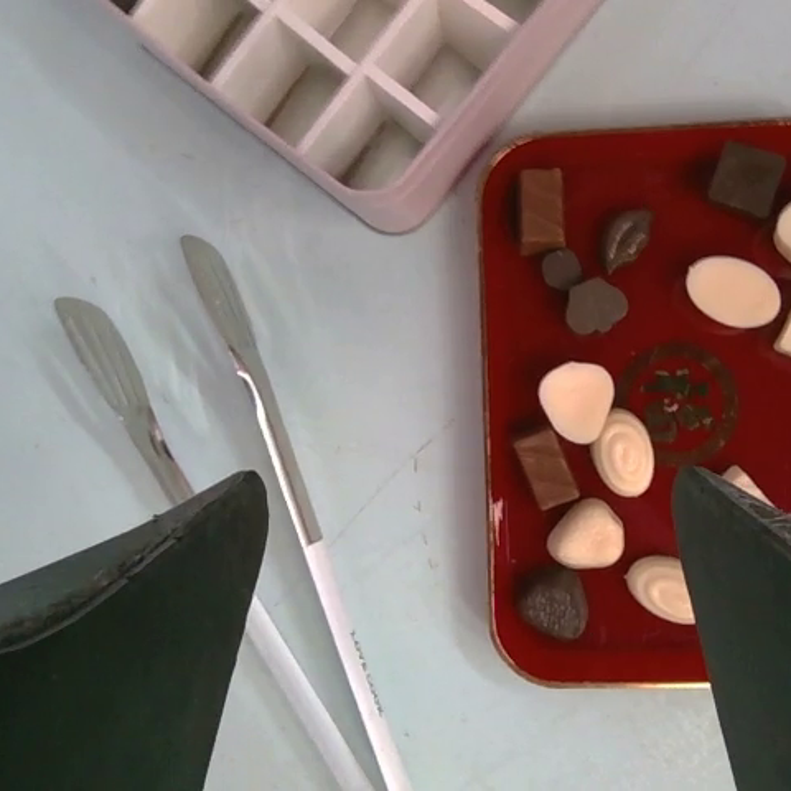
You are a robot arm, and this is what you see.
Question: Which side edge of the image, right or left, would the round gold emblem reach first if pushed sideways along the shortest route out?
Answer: right

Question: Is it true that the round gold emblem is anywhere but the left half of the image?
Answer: yes

